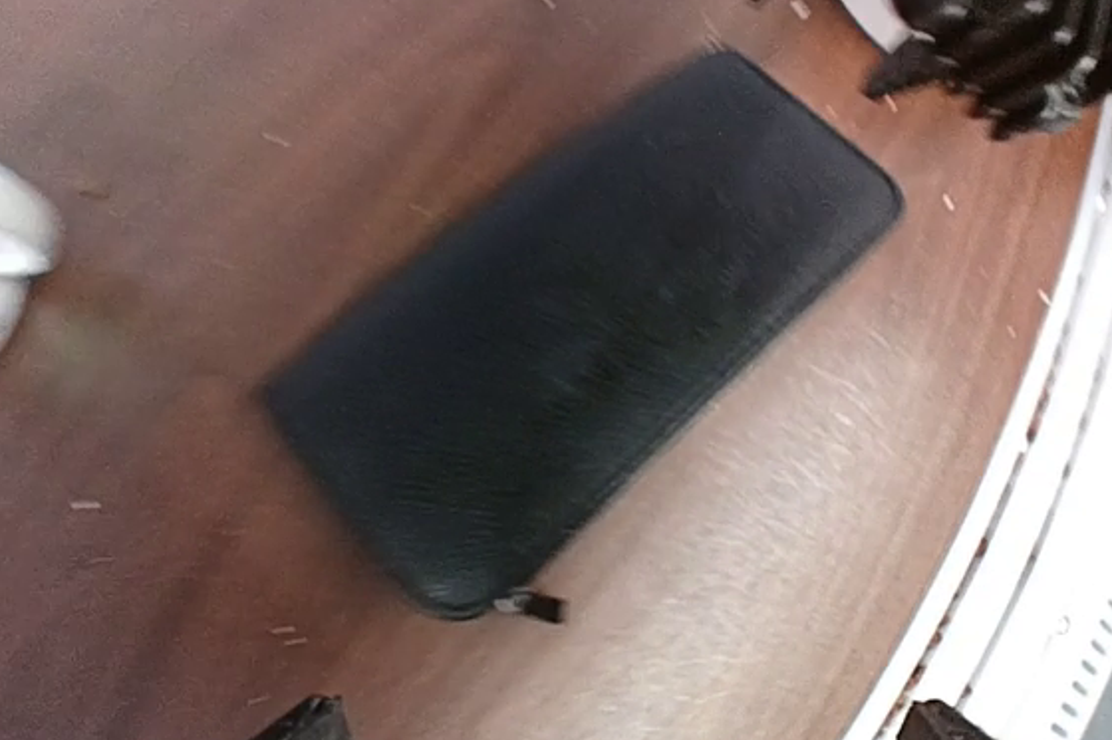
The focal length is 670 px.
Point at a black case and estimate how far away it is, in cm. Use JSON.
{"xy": [493, 391], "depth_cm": 19.0}
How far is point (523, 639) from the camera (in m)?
0.215
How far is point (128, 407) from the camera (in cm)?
20.2
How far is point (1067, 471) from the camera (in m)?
0.265
